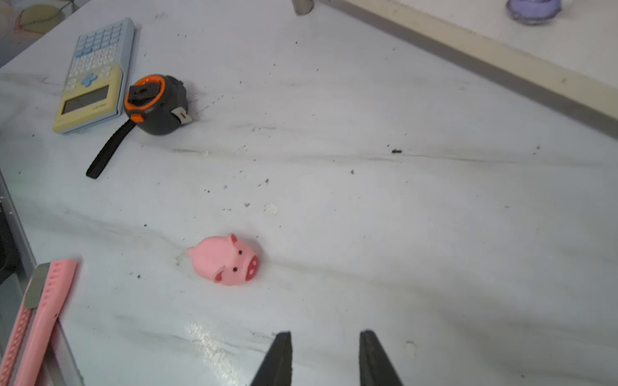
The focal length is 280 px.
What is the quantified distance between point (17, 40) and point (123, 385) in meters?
0.588

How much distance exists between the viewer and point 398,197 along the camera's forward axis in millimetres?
214

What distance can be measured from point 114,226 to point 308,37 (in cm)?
26.6

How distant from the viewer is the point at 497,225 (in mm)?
189

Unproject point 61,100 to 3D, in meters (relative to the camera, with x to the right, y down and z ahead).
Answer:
(-0.297, -0.105, 0.351)

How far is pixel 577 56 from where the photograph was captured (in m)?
0.152

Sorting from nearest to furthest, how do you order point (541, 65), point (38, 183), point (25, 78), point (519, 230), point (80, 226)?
1. point (541, 65)
2. point (519, 230)
3. point (80, 226)
4. point (38, 183)
5. point (25, 78)

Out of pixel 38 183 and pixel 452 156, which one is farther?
pixel 38 183

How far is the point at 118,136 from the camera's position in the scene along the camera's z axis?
311 mm

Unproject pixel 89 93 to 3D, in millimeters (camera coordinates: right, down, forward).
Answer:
(-258, -110, 344)

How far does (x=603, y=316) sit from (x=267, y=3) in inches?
16.55

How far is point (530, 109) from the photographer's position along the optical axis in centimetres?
21.5

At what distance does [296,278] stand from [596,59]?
8.77 inches

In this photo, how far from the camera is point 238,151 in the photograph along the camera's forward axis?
0.271 metres

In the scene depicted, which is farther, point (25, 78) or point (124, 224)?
point (25, 78)

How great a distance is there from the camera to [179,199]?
266mm

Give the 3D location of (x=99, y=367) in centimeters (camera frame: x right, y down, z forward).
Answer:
(-15.5, 12.1, 22.1)

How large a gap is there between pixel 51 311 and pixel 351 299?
240 mm

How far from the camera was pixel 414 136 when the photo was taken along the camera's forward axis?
23.2 centimetres

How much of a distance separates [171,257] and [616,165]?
33.8 centimetres

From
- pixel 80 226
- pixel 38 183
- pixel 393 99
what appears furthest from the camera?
pixel 38 183

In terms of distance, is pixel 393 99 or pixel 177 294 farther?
pixel 393 99

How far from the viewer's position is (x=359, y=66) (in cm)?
27.7
